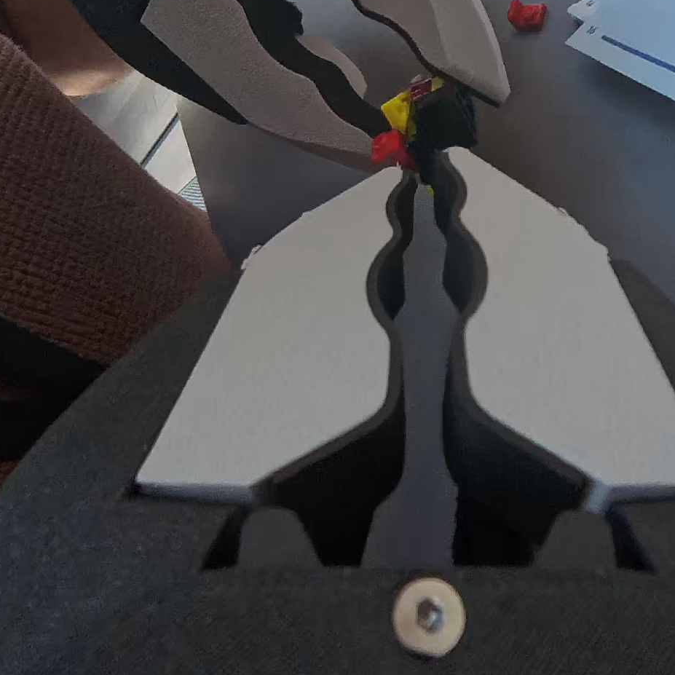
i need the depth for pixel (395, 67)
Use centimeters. Around 22.6 cm.
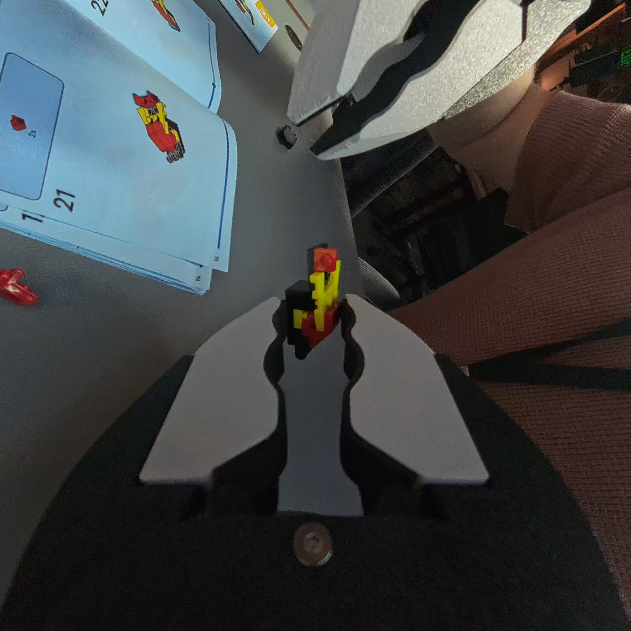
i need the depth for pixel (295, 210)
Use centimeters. Around 27.9 cm.
